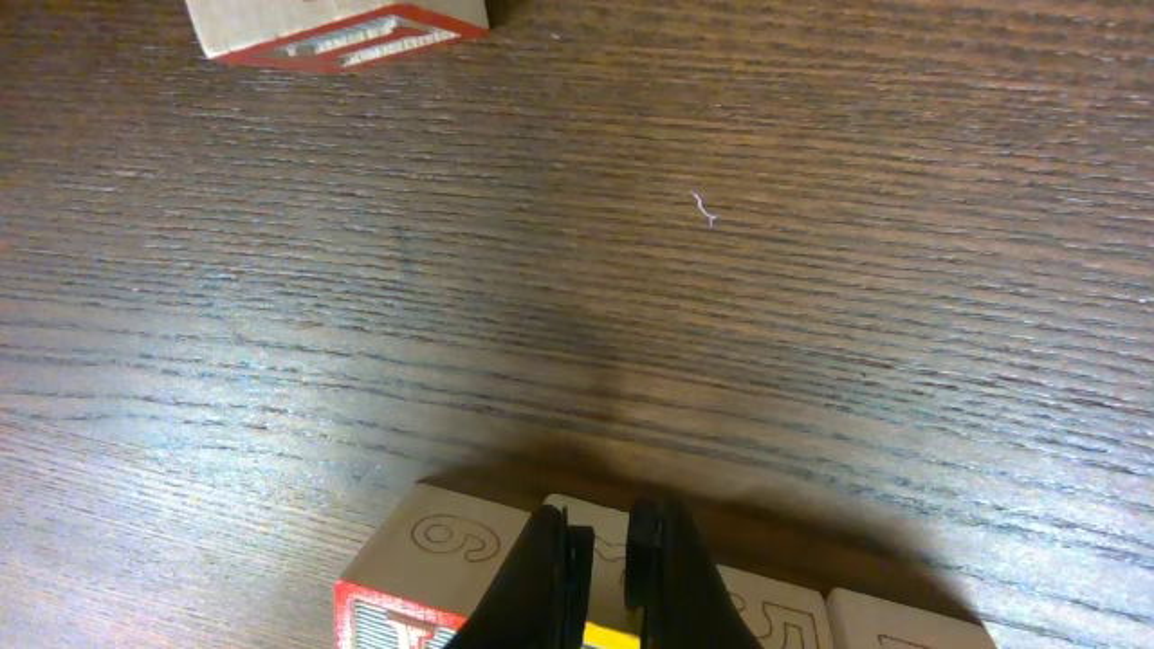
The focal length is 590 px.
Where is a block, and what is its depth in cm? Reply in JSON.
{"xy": [321, 36], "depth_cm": 7.8}
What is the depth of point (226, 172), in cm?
11.6
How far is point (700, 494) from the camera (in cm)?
11.8
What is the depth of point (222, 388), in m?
0.13
